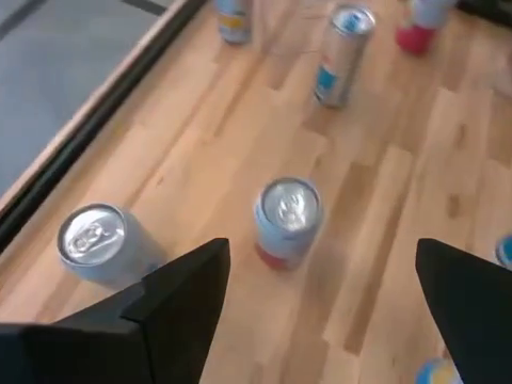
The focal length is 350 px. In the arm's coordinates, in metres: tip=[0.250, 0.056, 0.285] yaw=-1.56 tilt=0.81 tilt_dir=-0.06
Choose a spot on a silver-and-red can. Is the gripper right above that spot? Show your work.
Silver-and-red can: pixel (287, 219)
Spot straight below the gripper: (285, 333)
Error right in the picture ≈ -0.005 m
Error up in the picture ≈ 0.084 m
Picture right, in the arm's axes = (cos(yaw), sin(yaw)) = (cos(-1.56), sin(-1.56)) = (0.011, -1.000)
Picture up, in the arm's axes = (-sin(yaw), cos(yaw)) = (1.000, 0.011)
Move = error right × picture right + error up × picture up = -0.005 × (0.011, -1.000) + 0.084 × (1.000, 0.011) = (0.084, 0.006) m
Target = tip + move = (0.250, 0.056) + (0.084, 0.006) = (0.334, 0.062) m
Distance to move = √(0.084² + 0.006²) = 0.084 m
Lined up (within 0.02 m)? 0.084 ≥ 0.02, so no
